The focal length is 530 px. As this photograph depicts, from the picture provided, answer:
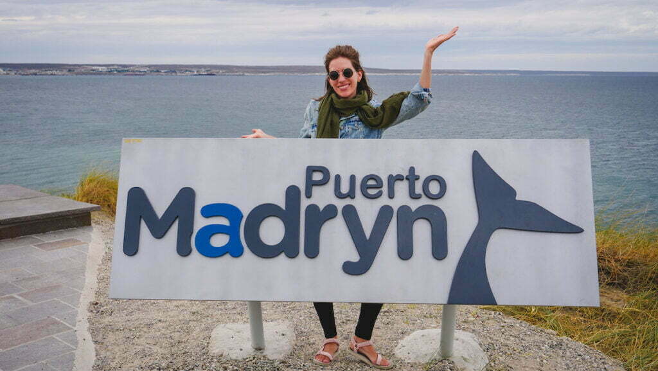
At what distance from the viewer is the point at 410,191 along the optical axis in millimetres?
2547

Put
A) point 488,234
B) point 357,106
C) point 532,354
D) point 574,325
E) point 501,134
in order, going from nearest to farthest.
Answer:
1. point 488,234
2. point 357,106
3. point 532,354
4. point 574,325
5. point 501,134

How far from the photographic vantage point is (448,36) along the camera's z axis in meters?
2.76

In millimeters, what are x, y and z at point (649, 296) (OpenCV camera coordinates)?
(2991, 1038, 4945)

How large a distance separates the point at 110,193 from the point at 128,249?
5608 millimetres

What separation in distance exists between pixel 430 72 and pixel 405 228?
2.91 feet

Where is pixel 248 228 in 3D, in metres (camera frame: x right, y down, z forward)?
(-0.39, 0.21, 2.58)

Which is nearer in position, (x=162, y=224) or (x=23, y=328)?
(x=162, y=224)

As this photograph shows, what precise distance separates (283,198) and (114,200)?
5.82 meters

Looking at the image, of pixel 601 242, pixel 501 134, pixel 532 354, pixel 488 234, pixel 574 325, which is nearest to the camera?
pixel 488 234

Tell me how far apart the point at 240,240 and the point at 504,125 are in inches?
1510

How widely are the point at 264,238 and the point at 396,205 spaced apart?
659mm

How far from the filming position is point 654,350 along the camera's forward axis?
143 inches

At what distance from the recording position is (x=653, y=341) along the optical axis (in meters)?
3.83

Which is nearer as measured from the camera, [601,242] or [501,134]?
[601,242]

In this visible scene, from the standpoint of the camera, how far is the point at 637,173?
832 inches

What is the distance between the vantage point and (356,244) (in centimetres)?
253

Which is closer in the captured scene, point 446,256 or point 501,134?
point 446,256

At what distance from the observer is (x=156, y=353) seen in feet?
11.2

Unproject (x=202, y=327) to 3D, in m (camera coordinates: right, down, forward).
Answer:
(-0.92, 1.04, 3.86)

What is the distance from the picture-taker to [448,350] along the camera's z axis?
323 cm

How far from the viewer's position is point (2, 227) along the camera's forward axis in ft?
18.7

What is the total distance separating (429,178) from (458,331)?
5.35ft
